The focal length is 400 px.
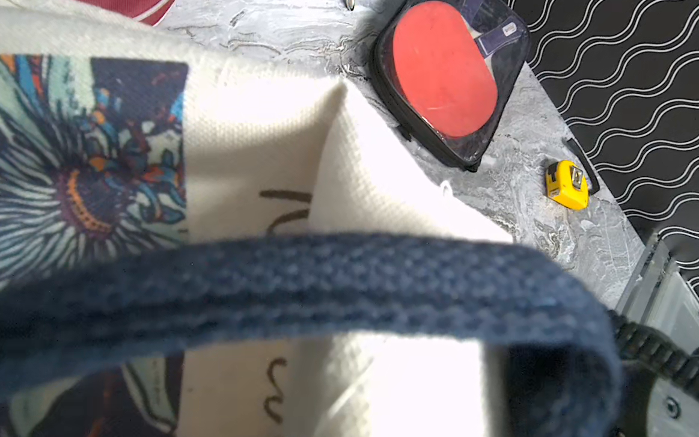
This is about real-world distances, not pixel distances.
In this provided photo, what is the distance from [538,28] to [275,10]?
1.452 feet

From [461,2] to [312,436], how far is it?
22.37 inches

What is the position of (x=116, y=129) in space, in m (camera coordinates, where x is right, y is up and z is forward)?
(-0.063, 0.022, 0.105)

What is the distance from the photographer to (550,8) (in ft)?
2.029

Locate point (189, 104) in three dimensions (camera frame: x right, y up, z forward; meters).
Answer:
(-0.042, 0.028, 0.103)

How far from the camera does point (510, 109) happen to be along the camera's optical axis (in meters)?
0.561

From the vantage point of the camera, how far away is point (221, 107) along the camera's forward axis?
10.3 centimetres

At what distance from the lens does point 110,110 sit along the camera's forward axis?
10.4cm

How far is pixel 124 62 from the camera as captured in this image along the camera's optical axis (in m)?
0.105

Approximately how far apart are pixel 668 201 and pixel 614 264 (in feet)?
0.473

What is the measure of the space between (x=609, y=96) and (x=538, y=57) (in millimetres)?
118

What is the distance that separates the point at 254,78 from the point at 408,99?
0.342 metres

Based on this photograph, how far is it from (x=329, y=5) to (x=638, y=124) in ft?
1.555

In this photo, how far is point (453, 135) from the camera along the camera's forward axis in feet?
1.474

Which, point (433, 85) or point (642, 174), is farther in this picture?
point (642, 174)

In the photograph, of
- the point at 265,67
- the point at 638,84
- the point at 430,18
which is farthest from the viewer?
the point at 638,84

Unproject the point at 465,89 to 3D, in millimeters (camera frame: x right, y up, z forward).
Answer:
(133, 139, 477)

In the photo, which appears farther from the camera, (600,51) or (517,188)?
(600,51)

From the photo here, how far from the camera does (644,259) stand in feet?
2.010

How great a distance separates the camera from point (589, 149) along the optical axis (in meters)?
0.669

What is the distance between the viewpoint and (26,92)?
0.102m

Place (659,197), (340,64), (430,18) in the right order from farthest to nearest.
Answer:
(659,197)
(430,18)
(340,64)
